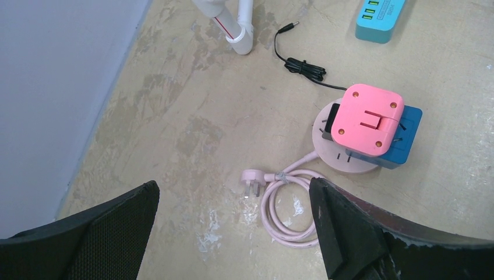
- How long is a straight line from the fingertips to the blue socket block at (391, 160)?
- About 17.5 cm.
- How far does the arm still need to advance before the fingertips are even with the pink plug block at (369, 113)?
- The pink plug block at (369, 113) is 10.3 cm ahead.
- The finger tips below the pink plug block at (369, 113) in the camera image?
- Yes.
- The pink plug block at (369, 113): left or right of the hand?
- Going by the photo, right.
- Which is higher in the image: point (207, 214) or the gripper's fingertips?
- The gripper's fingertips are higher in the image.
